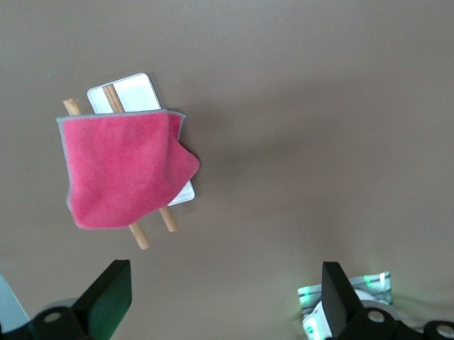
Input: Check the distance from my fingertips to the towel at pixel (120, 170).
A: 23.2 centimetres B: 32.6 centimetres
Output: B: 32.6 centimetres
